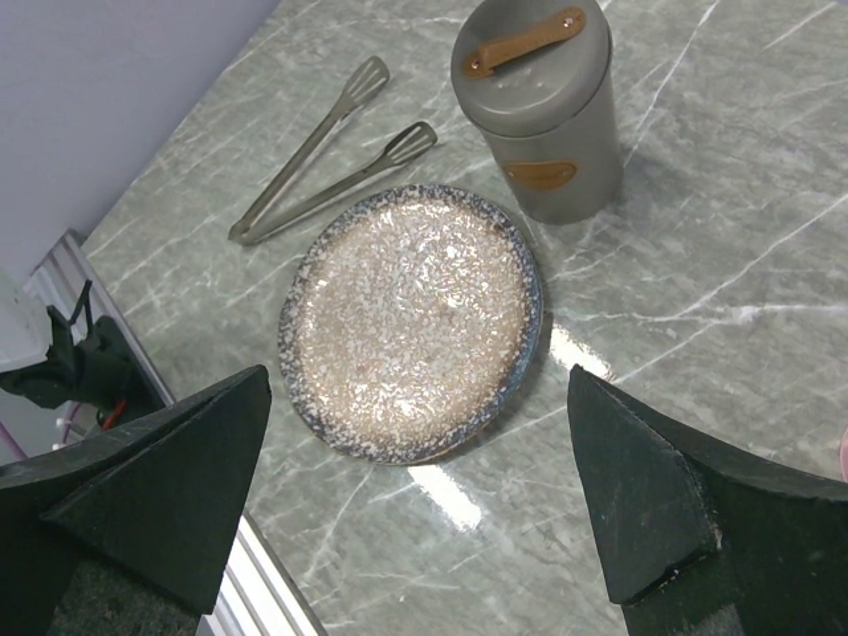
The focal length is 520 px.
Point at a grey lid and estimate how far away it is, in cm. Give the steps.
Location: (537, 92)
Opposite edges: (451, 68), (606, 68)
Apparent size = 606 − 451 = 155 px
Physical size ≈ 10.4 cm
Depth = focal length × physical size ÷ apparent size = 520 × 10.4 ÷ 155 = 34.9 cm
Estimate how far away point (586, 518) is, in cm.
40.1
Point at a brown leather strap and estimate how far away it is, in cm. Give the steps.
Location: (549, 175)
Opposite edges: (512, 177), (576, 174)
Apparent size = √((576 − 512)² + (177 − 174)²) = 64 px
Physical size ≈ 4.9 cm
Depth = focal length × physical size ÷ apparent size = 520 × 4.9 ÷ 64 = 39.8 cm
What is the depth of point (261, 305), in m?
0.59
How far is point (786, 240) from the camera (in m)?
0.41
